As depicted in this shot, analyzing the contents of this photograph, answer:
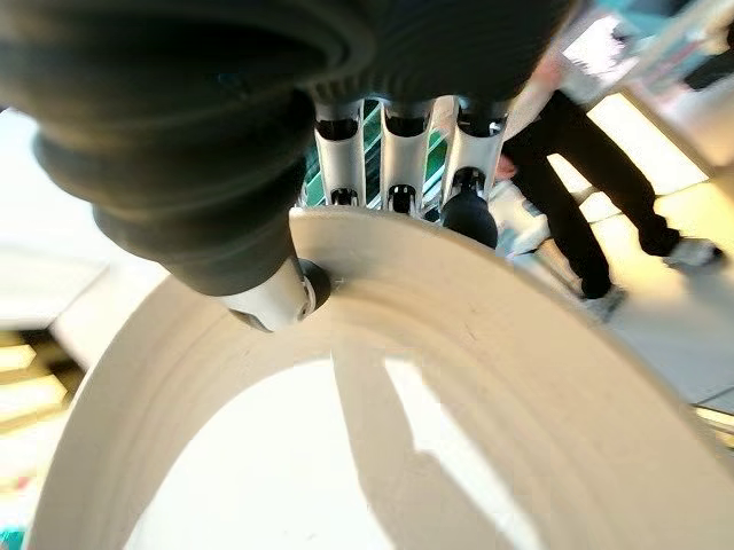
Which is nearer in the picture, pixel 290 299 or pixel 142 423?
pixel 290 299

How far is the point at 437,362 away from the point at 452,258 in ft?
0.135

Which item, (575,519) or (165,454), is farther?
(165,454)

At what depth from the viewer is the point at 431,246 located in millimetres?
93

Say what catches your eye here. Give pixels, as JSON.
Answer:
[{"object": "white plate", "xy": [379, 458]}]

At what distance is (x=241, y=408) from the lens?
158mm

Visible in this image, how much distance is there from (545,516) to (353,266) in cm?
9.0

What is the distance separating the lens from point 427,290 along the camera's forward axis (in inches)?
4.08

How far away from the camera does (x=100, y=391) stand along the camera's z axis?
5.80 inches

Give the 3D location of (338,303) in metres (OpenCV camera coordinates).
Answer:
(-0.004, 0.004, 0.127)

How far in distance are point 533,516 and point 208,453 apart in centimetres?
12.8

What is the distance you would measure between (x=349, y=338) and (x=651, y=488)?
90mm

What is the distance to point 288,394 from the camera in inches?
6.03

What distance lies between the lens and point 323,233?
0.108 m

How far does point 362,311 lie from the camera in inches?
4.92

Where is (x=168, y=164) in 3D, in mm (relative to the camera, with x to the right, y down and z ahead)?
(-25, -18, 51)

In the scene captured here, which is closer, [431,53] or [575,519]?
[431,53]

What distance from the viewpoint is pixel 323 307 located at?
5.13 inches
